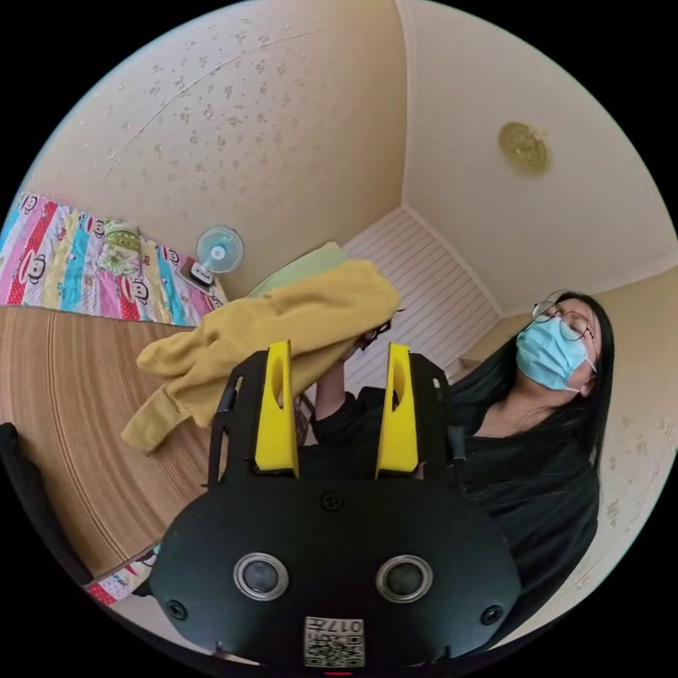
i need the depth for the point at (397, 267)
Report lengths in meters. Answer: About 3.267 meters from the camera.
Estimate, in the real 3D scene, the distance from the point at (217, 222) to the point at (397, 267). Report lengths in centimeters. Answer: It's about 282.4 centimeters.
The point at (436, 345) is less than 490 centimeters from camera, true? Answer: yes
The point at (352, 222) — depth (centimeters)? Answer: About 302.2 centimeters.
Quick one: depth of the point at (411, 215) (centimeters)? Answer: Close to 332.6 centimeters.
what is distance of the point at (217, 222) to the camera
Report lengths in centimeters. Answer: 151.7 centimeters or so.
